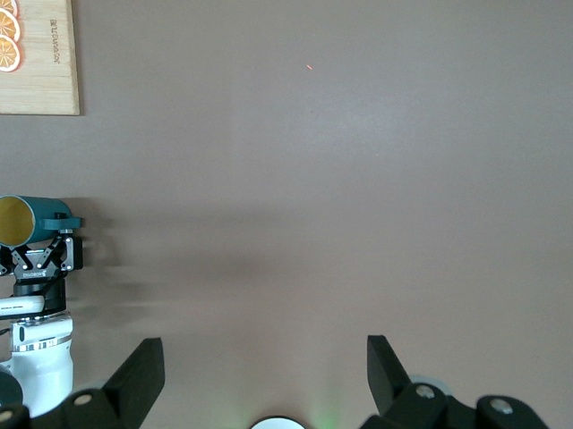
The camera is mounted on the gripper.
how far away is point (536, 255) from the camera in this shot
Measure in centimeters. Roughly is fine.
Point (536, 255) sits 65 centimeters from the camera.
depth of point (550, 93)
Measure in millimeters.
From the viewpoint of this photo, point (550, 93) is 603 millimeters away.
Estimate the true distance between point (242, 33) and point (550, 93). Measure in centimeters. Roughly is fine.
The distance of point (242, 33) from point (550, 93) is about 55 centimeters.
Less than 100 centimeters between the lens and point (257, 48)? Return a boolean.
true
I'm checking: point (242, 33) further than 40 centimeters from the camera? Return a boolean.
true
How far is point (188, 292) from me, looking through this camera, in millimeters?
The range from the camera to point (188, 292) is 675 millimeters.
